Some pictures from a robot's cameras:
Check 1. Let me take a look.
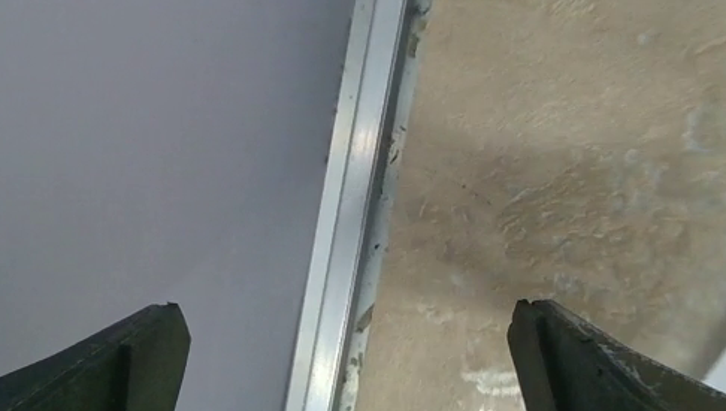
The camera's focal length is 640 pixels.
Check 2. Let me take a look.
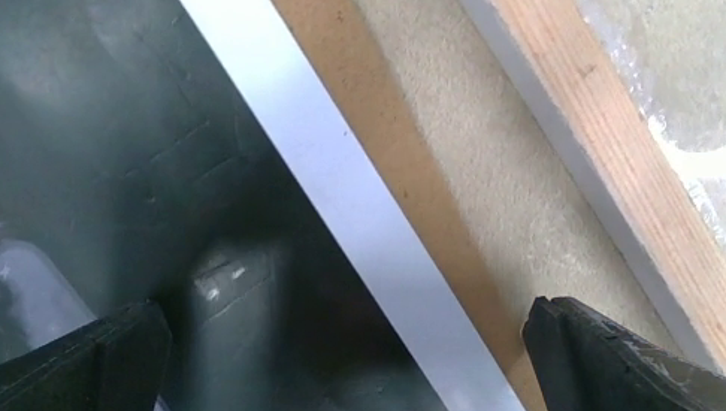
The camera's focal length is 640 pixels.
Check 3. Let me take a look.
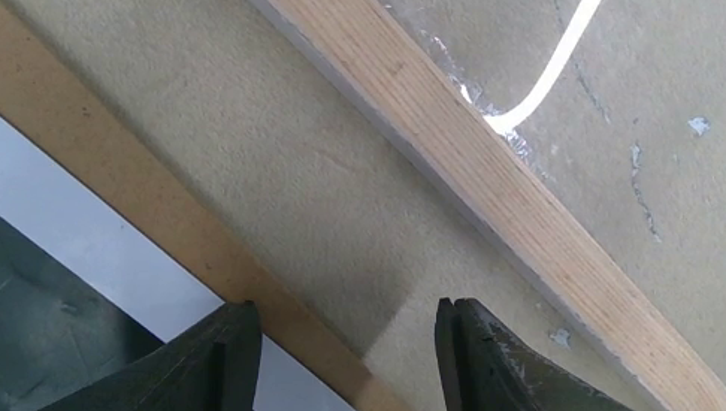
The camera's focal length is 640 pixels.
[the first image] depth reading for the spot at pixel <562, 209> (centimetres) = 17
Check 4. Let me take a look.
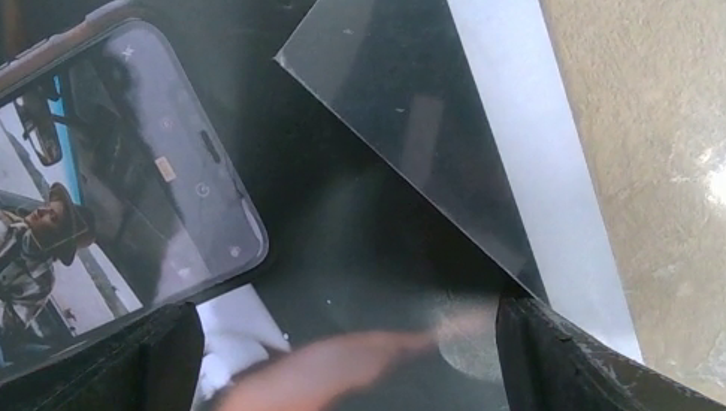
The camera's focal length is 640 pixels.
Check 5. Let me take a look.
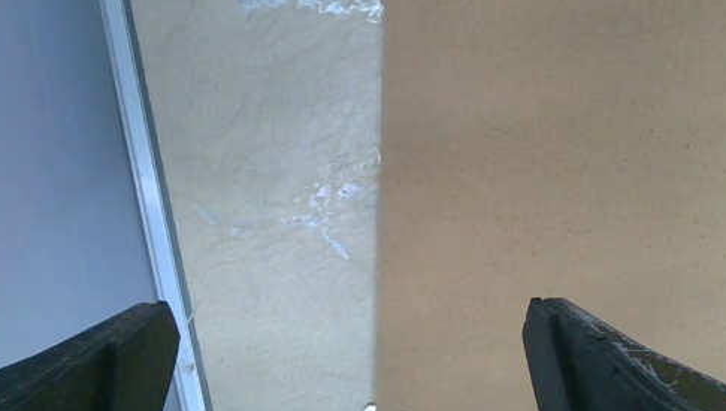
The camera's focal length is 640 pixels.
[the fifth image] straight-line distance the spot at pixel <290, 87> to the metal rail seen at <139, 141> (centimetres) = 9
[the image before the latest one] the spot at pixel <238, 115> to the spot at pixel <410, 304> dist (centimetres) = 6
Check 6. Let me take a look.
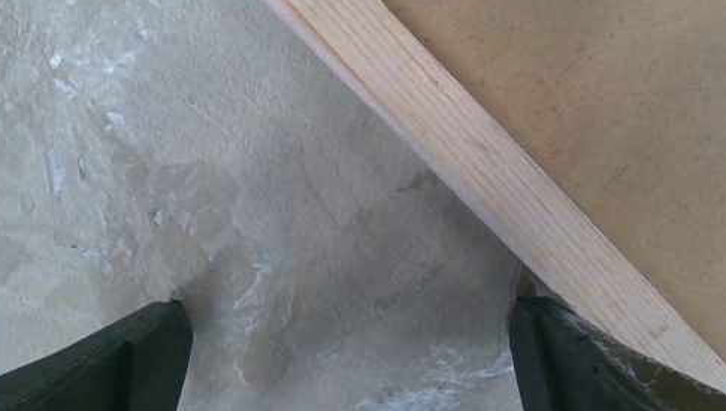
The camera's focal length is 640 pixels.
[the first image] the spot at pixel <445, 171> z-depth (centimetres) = 18
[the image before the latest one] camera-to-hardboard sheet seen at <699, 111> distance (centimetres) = 25
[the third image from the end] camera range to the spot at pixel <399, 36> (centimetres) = 13
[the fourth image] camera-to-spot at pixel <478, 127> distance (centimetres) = 14
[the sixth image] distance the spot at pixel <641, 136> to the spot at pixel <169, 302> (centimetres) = 11
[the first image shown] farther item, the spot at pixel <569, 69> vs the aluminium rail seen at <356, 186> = aluminium rail seen at <356, 186>
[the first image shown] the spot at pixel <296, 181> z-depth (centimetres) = 21
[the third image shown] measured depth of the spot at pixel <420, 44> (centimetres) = 15
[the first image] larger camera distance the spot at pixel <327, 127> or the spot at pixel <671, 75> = spot at pixel <327, 127>
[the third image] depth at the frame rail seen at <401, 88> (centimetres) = 15
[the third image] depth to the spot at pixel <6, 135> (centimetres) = 13
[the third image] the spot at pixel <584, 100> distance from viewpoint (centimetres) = 17
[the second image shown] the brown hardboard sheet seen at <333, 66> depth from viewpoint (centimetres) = 14
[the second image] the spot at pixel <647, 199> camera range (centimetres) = 14
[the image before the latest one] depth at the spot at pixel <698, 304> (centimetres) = 26
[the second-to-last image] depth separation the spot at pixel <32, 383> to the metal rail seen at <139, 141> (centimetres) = 22
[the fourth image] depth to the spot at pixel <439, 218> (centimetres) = 15
